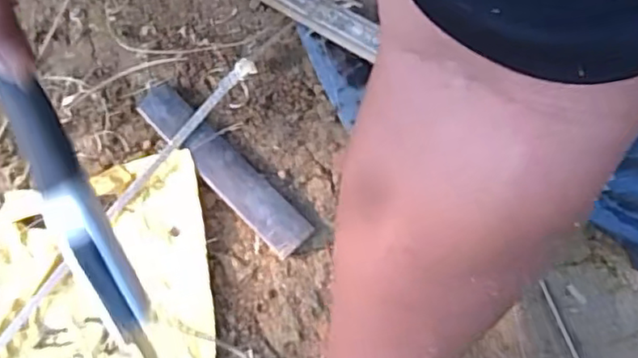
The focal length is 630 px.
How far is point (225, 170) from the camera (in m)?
0.466
